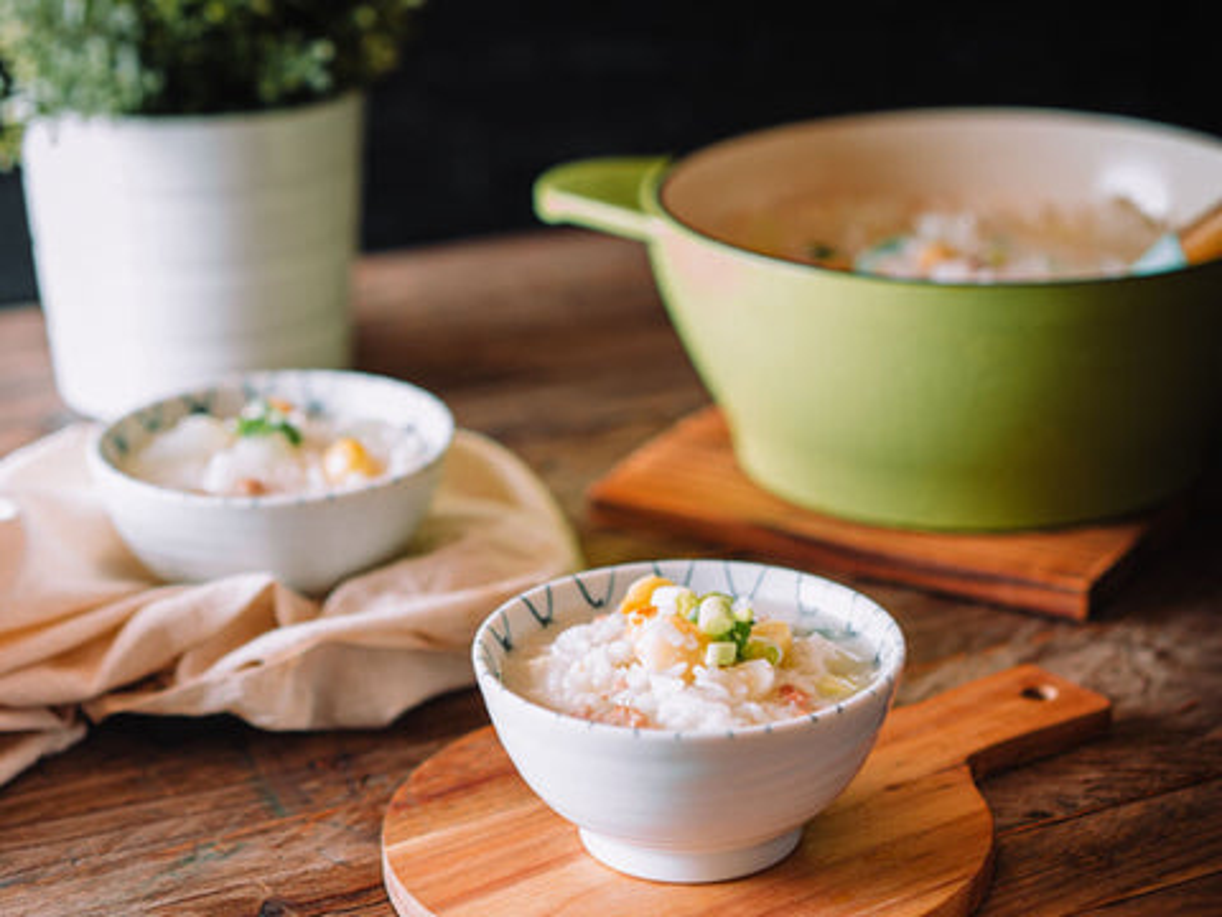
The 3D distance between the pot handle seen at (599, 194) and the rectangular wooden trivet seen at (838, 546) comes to 0.167 m.
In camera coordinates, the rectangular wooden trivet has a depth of 0.783 m.
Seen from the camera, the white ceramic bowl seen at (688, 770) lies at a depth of 0.582 m.
